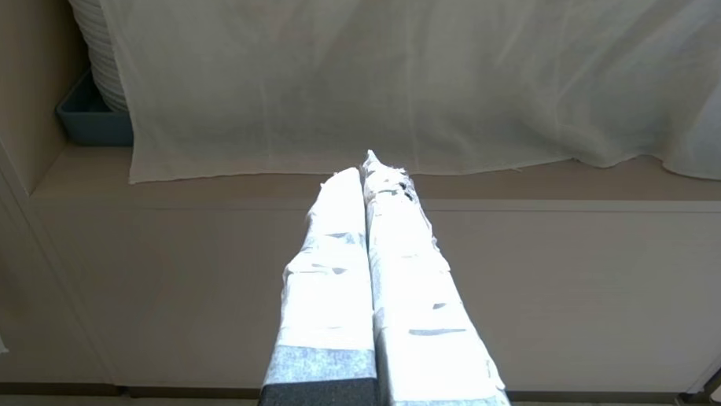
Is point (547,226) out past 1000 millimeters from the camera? no
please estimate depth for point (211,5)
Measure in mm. 425 millimeters
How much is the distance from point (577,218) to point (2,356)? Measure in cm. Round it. 70 centimeters
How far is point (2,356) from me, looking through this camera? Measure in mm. 612 millimeters
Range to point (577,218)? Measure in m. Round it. 0.49 meters
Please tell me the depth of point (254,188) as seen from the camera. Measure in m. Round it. 0.47 meters
